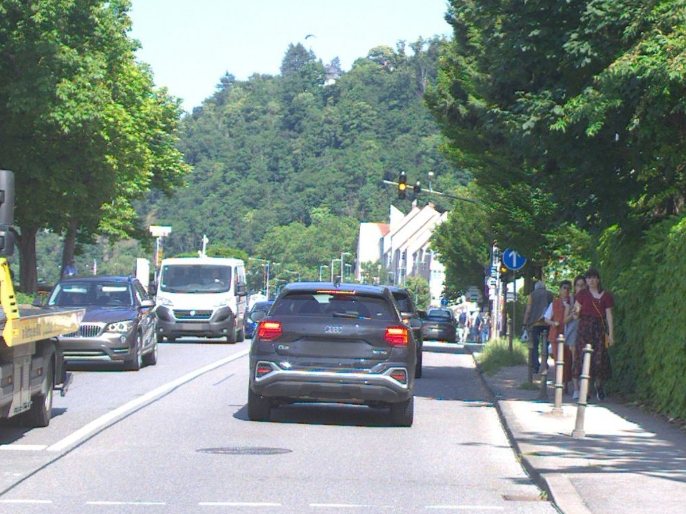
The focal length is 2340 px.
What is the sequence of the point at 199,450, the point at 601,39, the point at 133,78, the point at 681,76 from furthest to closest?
1. the point at 133,78
2. the point at 601,39
3. the point at 681,76
4. the point at 199,450

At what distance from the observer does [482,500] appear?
640 inches

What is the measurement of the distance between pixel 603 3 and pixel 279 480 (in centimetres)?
1286

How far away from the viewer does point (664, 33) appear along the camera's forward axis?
1121 inches

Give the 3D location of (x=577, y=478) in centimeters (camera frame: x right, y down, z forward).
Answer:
(173, 163, 1725)

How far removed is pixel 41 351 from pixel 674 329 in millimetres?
10100

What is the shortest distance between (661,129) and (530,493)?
1110 centimetres

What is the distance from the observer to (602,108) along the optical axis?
28030mm

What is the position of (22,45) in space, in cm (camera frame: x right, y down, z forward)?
(-897, -589, 6583)

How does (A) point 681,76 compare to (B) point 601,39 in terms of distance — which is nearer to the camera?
(A) point 681,76

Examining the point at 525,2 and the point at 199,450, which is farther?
the point at 525,2

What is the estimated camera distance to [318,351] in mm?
24072

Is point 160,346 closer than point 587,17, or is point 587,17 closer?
point 587,17

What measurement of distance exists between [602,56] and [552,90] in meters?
5.09

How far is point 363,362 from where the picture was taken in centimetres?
2400

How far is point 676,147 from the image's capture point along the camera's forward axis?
2943cm

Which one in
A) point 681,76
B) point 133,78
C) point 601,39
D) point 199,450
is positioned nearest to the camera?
point 199,450

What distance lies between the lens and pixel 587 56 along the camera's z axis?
94.4ft

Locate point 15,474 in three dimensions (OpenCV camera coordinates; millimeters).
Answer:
(-2496, 1650, 17853)

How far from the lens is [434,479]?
18021mm

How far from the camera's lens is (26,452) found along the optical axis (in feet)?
65.8

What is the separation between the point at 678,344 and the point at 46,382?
31.7 feet

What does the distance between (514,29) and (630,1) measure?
21.0 ft
